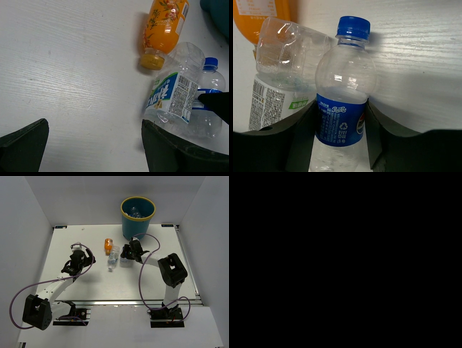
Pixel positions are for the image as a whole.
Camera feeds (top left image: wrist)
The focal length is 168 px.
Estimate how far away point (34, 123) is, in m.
0.130
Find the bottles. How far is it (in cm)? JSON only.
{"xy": [171, 96], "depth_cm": 26.5}
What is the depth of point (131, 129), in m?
0.304
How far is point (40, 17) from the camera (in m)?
0.262
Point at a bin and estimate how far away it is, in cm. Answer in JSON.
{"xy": [223, 17], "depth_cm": 36.2}
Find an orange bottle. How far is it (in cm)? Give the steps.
Location: (164, 29)
Endpoints: (145, 27), (178, 38)
Size in the image = √((178 - 145)² + (38 - 27)²) = 35 px
Physical size ≈ 5.9 cm
Depth = focal length × physical size / size in the image = 168 × 5.9 / 35 = 28.3 cm
